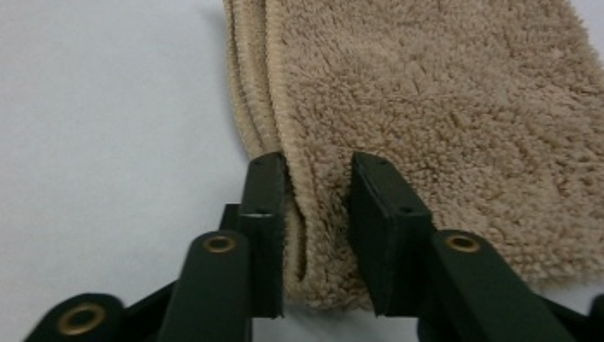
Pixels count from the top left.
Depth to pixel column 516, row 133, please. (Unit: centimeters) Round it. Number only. 10
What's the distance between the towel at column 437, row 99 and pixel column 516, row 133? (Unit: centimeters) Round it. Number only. 2
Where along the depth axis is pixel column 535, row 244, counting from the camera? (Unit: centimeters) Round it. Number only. 9
